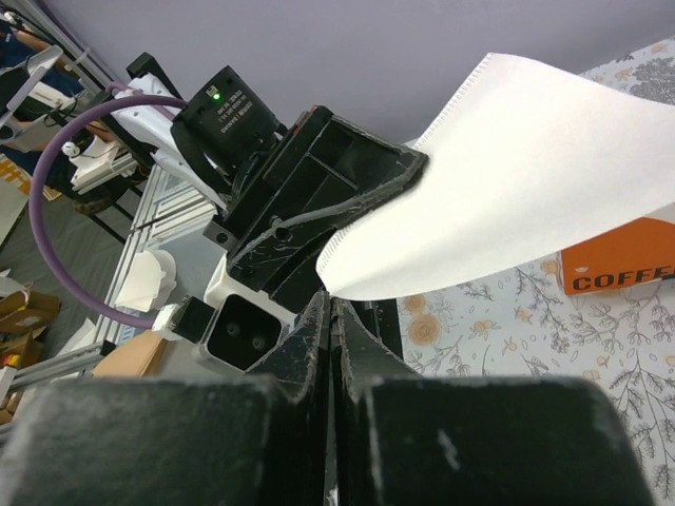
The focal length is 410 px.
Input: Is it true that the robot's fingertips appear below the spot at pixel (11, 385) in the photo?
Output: no
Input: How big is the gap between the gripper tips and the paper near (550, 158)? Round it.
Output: ~9 cm
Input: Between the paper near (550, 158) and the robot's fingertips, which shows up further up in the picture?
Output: the paper near (550, 158)
